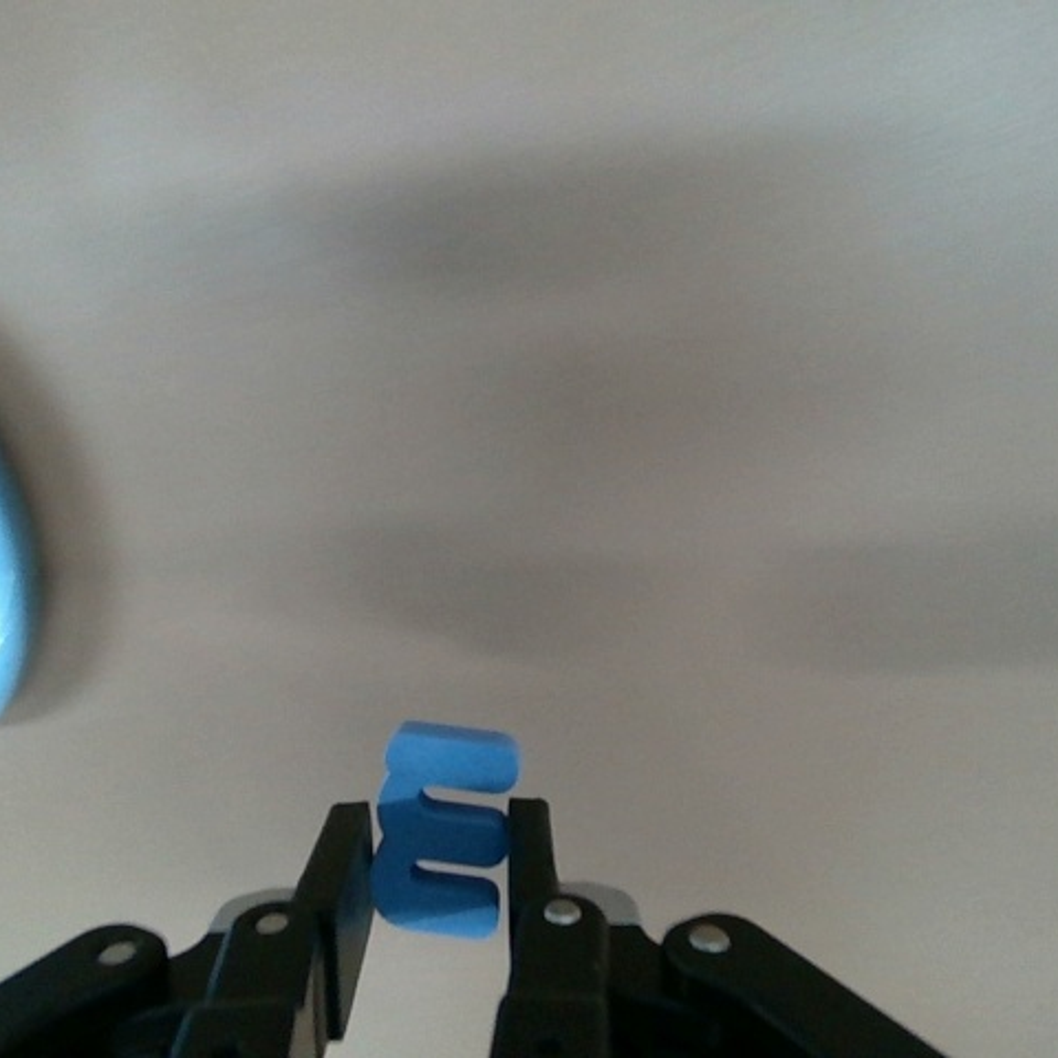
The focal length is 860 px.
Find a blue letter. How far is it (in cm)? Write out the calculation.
Position in the image: (437, 834)
Edge pixels: (428, 933), (456, 726)
Apparent size = sqrt((456 - 428)**2 + (933 - 726)**2) = 209 px
Physical size ~ 3.6 cm
Depth = focal length * physical size / apparent size = 860 * 3.6 / 209 = 14.8 cm
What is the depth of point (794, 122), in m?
0.18
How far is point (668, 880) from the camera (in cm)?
27.1
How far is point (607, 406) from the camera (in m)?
0.22
